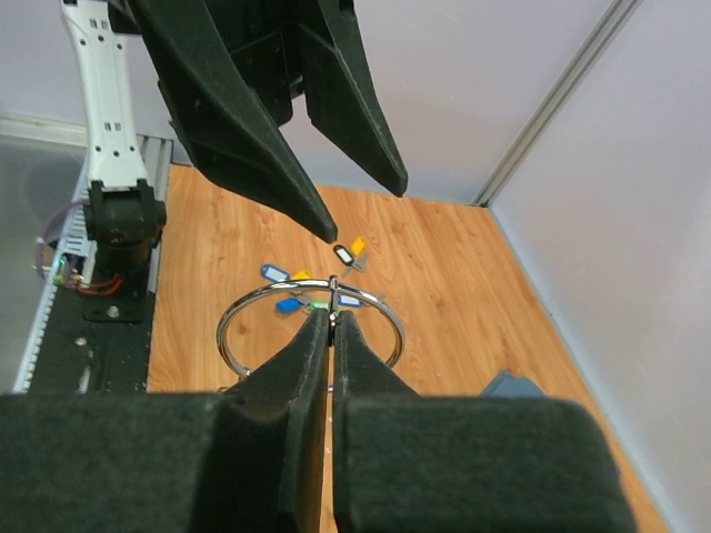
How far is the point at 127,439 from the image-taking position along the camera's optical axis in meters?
0.031

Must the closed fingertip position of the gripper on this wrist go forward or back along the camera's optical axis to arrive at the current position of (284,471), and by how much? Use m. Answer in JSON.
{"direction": "back", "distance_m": 0.095}

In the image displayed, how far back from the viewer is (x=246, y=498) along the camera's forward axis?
0.043 metres

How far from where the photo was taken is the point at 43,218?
2.020ft

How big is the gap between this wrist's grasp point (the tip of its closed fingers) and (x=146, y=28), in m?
0.121

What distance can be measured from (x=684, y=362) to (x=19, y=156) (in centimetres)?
107.7

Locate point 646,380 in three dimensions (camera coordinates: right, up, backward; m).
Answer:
(0.476, -0.189, -0.693)

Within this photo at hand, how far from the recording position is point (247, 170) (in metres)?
0.196

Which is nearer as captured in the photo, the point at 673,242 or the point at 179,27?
the point at 179,27

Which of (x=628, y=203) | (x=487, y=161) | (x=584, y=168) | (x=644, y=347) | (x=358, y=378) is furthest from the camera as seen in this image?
(x=487, y=161)

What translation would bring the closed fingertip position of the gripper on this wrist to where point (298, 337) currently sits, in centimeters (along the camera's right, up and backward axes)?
(-0.8, 0.0, 3.4)

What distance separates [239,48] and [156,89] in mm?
666

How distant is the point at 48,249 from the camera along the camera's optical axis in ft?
1.922

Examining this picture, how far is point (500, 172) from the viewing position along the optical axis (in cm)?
102.3

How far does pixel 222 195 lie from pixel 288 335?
0.301 metres

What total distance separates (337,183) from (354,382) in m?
0.885

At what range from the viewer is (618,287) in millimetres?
750

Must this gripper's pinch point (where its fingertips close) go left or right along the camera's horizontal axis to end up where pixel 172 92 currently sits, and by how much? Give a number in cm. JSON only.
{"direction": "left", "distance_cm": 6.6}

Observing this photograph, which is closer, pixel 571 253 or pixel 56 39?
pixel 56 39

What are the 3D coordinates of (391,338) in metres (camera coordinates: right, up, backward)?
(0.062, -0.118, -0.684)

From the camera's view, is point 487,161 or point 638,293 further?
point 487,161

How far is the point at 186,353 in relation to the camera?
1.823ft

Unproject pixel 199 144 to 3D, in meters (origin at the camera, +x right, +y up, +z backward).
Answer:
(-0.069, 0.054, -0.195)

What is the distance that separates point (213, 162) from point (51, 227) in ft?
1.787

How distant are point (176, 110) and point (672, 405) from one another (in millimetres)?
788

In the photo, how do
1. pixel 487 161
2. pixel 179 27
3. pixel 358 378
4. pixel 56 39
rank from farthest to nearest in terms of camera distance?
pixel 487 161, pixel 56 39, pixel 179 27, pixel 358 378

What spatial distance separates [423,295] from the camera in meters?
0.773
